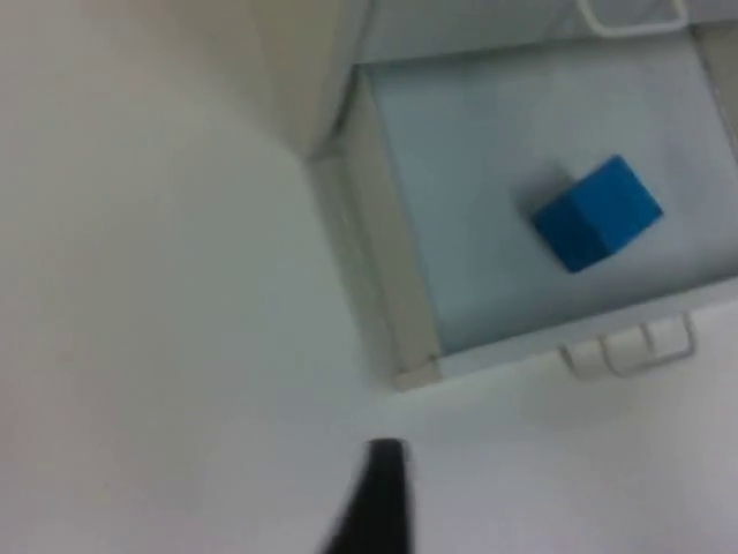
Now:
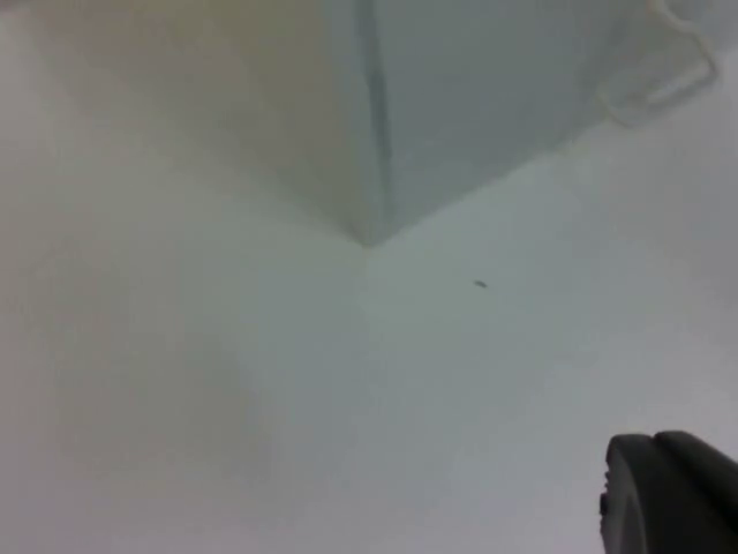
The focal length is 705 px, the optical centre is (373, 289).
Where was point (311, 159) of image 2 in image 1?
[270, 76]
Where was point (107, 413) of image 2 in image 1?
[26, 233]
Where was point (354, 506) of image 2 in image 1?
[240, 363]
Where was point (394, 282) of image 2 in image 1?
[318, 192]
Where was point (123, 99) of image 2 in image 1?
out of view
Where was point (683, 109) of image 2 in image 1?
[575, 126]
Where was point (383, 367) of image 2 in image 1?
[293, 257]
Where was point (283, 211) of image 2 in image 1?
[234, 110]
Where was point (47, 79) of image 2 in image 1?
out of view
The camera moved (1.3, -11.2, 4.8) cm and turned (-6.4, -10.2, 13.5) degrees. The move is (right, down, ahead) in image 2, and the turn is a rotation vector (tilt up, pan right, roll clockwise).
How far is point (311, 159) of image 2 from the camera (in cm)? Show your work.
Same point in image 1: (270, 76)
Lens distortion: small
Without the rotation = (270, 76) rotated by (6.4, 10.2, -13.5) degrees = (336, 8)
Disparity in y = 8 - 159 = -151 px
Pixels from centre = 8 - 289 = -281 px
Depth = (focal length · move down - pixels from centre · move ahead) / disparity = (705 · (-11.2) - (-281) · 4.8) / (-151) = (-7896 - (-1348.8)) / (-151) = -6547.2 / (-151) = 43.4 cm
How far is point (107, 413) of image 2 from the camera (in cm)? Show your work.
Same point in image 1: (26, 233)
Lens distortion: small
Without the rotation = (26, 233) rotated by (6.4, 10.2, -13.5) degrees = (156, 224)
Disparity in y = 224 - 413 = -189 px
Pixels from centre = 224 - 289 = -65 px
Depth = (focal length · move down - pixels from centre · move ahead) / disparity = (705 · (-11.2) - (-65) · 4.8) / (-189) = (-7896 - (-312)) / (-189) = -7584 / (-189) = 40.1 cm
